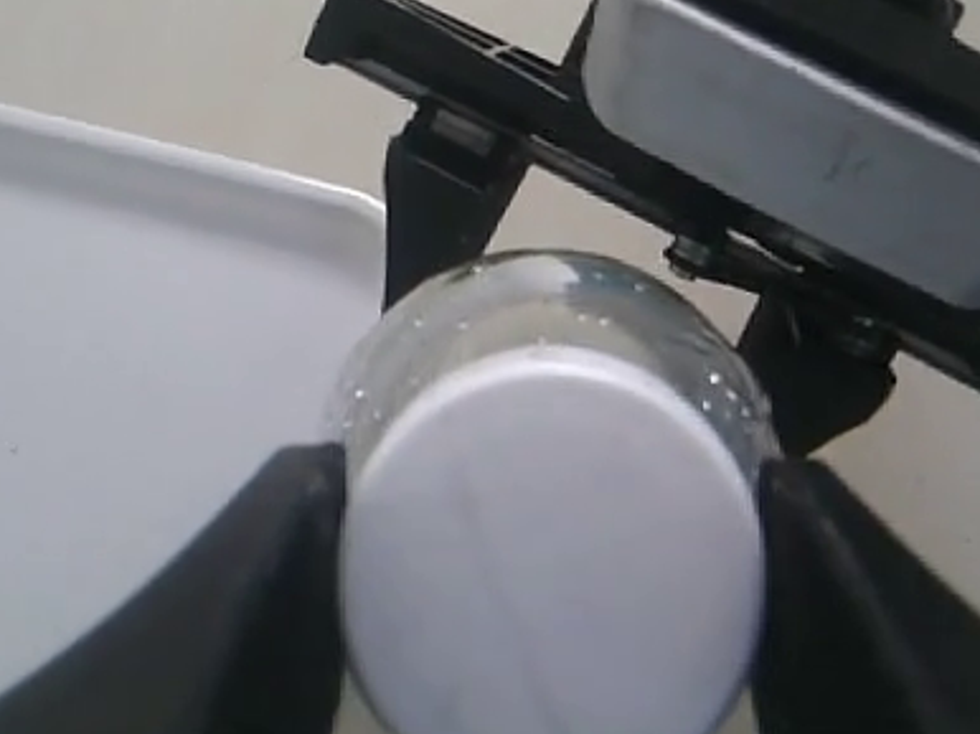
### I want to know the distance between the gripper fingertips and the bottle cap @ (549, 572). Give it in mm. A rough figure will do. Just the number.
21

